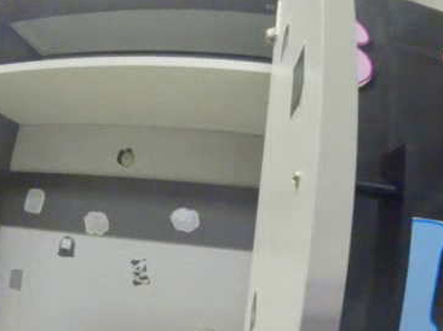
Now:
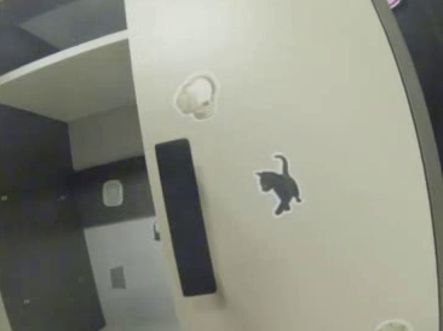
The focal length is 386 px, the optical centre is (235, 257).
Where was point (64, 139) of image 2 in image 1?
[11, 139]
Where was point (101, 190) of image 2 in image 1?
[25, 195]
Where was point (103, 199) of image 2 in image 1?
[24, 204]
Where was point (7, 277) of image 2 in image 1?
out of view
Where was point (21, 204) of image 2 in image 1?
out of view
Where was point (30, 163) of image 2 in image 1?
out of view
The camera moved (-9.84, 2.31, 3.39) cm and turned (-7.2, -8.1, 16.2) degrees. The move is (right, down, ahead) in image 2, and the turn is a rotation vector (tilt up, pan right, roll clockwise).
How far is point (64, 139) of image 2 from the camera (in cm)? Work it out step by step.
In image 1: (11, 139)
Lens distortion: too large to triangulate
Depth by eye: about 64.8 cm
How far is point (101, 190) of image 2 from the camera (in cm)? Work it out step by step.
In image 1: (25, 195)
Lens distortion: too large to triangulate
Depth by eye: about 69.4 cm
